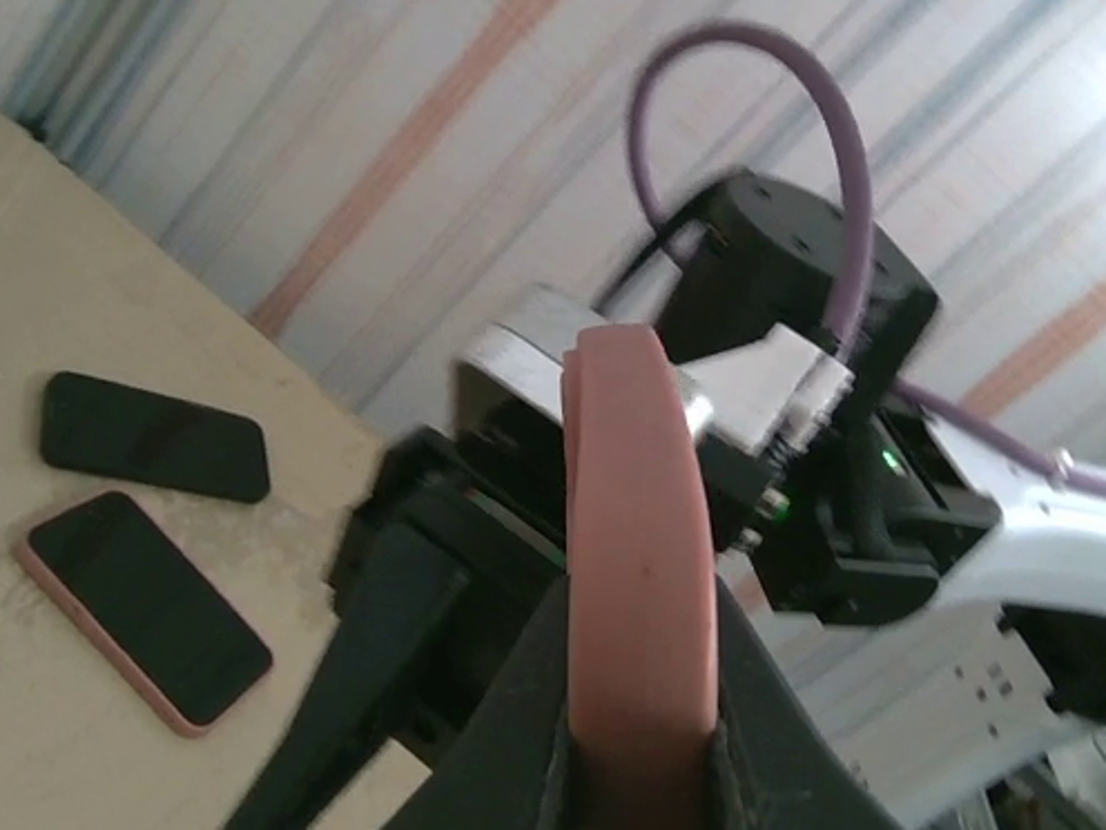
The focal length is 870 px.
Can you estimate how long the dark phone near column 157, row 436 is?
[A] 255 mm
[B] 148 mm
B
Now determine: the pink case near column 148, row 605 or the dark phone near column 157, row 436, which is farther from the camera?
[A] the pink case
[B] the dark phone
B
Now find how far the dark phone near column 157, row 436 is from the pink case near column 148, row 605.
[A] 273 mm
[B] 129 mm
B
